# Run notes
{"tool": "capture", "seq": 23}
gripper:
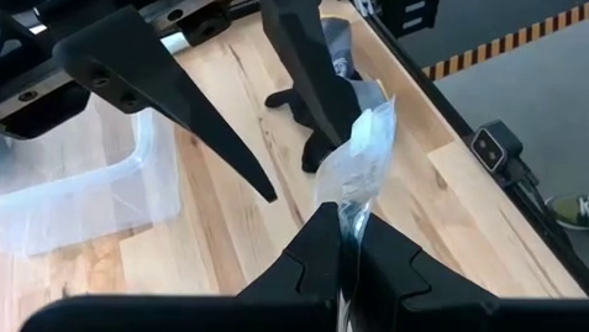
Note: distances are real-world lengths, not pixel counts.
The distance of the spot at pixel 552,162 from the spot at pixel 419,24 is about 0.77 metres.
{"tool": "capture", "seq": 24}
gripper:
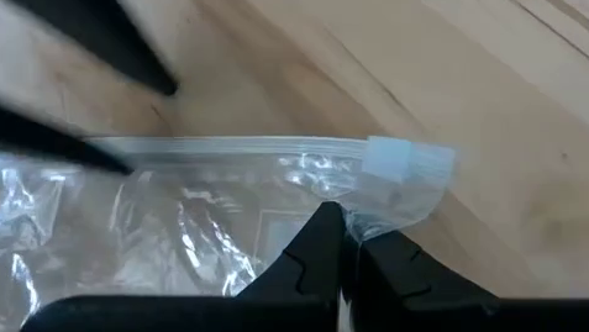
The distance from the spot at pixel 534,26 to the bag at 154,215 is 0.14 metres.
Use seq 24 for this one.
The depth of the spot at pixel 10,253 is 0.13 metres.
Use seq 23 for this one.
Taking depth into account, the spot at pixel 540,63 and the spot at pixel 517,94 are 0.19 metres apart.
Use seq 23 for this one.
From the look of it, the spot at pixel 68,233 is 0.49 metres from the camera.
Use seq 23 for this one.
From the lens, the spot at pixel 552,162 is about 1.27 metres away.
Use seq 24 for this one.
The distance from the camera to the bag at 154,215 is 0.13 metres.
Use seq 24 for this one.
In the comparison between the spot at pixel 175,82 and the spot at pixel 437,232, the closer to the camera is the spot at pixel 437,232.
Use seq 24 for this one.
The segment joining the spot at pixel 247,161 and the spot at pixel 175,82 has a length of 0.04 metres.
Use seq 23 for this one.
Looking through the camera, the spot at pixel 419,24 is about 0.84 metres away.
